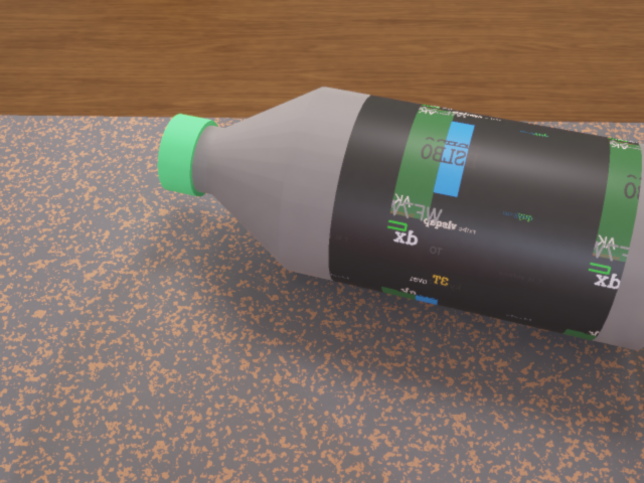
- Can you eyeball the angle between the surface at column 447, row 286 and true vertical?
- around 0°
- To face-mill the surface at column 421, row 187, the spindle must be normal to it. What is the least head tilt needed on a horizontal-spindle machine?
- around 57°
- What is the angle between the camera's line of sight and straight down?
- around 39°
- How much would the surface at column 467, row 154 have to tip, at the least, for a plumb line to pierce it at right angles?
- around 11°
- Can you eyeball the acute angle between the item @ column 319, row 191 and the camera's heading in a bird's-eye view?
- around 72°
